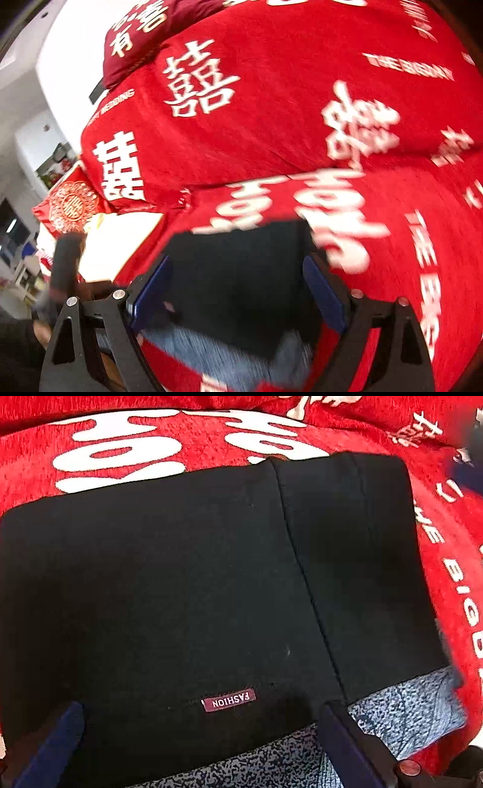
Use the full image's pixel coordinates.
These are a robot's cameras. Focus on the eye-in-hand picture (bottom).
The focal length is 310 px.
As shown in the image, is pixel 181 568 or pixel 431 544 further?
pixel 431 544

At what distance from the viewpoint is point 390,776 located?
0.065 meters

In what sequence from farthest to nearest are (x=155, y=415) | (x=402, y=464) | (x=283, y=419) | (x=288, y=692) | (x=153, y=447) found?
(x=283, y=419) > (x=155, y=415) > (x=153, y=447) > (x=402, y=464) > (x=288, y=692)

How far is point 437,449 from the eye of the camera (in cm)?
59.3

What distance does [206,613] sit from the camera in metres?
0.136

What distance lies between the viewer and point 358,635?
152mm

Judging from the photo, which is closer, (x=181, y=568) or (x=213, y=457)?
(x=181, y=568)

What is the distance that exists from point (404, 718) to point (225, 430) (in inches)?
14.35

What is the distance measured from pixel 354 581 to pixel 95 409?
35.7 cm

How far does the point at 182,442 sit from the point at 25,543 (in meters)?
0.238

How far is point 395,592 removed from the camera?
0.171m

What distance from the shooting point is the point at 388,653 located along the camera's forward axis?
15.3 centimetres

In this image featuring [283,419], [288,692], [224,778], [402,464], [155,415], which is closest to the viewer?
[224,778]

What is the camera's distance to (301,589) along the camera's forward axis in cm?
15.4

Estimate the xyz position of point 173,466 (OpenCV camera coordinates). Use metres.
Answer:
(-0.064, -0.126, 0.285)

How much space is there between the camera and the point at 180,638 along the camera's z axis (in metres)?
0.128

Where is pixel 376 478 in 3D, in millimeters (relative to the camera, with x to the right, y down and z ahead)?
(91, -76, 182)

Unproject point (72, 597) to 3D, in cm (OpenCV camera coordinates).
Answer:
(-7.7, 0.2, 12.6)

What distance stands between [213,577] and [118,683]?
0.065 meters

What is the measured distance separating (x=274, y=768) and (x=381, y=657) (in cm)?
8.1

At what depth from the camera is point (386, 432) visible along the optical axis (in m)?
0.531

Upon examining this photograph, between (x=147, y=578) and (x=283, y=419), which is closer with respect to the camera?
(x=147, y=578)

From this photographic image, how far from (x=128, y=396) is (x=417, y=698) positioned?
41.7 centimetres
